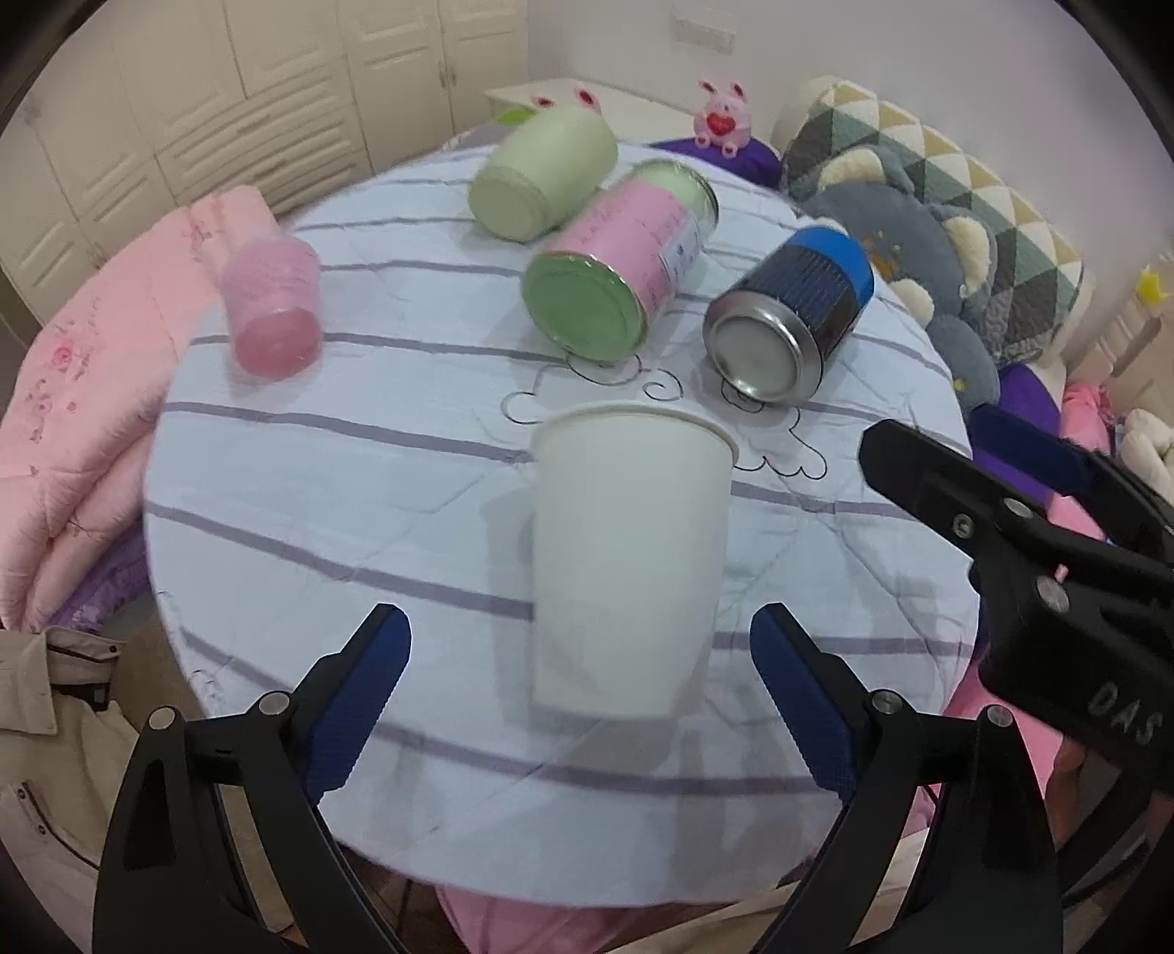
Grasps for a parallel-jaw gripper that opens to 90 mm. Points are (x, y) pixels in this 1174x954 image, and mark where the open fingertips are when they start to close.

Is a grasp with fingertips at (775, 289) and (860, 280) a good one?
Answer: No

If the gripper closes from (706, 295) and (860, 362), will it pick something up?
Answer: Yes

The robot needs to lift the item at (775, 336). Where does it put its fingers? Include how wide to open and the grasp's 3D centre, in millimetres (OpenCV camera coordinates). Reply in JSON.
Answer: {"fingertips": [[741, 270], [870, 342]], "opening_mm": 83, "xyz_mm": [126, -98, 212]}

